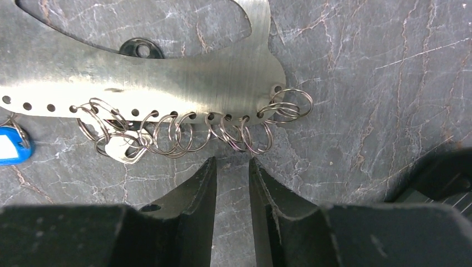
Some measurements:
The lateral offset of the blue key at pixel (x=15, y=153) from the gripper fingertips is 5 in to the left.
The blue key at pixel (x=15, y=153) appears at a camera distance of 5 in.
